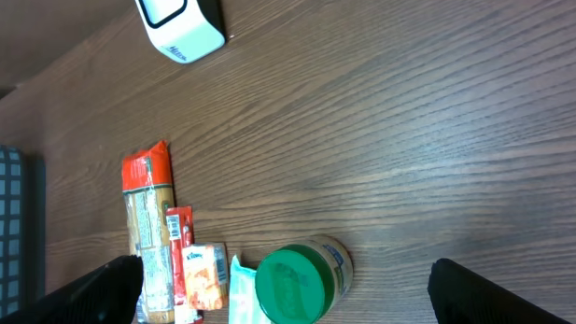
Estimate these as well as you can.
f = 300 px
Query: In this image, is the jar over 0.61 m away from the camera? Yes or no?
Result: No.
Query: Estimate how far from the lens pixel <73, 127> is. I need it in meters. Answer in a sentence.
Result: It's roughly 0.578 m from the lens.
